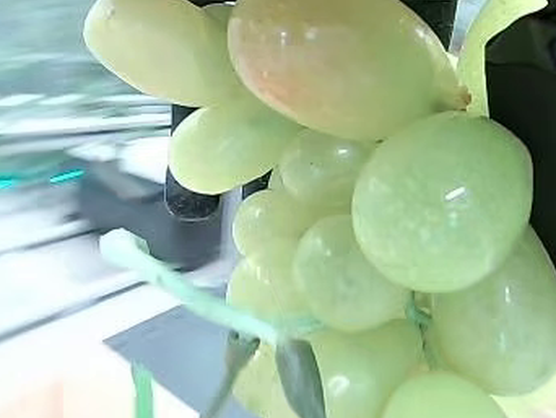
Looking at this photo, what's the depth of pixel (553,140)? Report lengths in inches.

2.7 in

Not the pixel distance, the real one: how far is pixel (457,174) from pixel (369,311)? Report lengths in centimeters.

2.8 cm

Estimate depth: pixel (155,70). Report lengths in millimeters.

97 mm

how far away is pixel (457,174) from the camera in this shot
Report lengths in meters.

0.068 m

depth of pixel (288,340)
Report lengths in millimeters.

91 mm

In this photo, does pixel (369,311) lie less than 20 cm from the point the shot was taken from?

Yes

